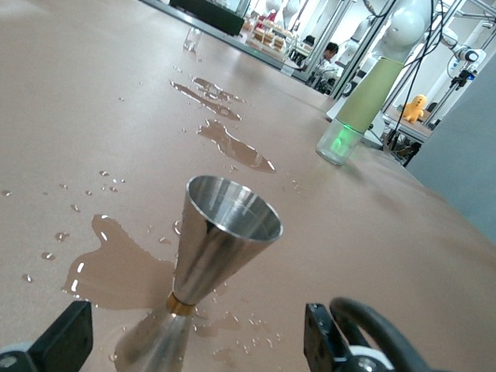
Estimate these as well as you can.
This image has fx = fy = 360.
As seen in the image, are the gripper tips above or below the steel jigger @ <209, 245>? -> Below.
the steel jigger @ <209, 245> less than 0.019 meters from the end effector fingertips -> No.
